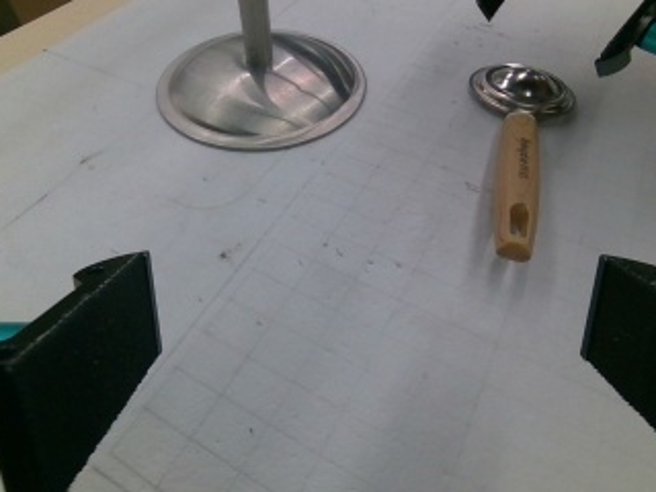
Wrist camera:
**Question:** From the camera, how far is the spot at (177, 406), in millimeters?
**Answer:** Depth: 184 millimeters.

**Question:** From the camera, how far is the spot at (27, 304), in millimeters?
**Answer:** Depth: 212 millimeters.

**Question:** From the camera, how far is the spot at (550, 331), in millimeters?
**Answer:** Depth: 207 millimeters.

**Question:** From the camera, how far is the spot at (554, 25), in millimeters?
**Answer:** Depth: 381 millimeters.

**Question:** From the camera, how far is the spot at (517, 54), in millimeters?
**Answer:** Depth: 351 millimeters.

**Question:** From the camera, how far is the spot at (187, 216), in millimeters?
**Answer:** Depth: 246 millimeters.

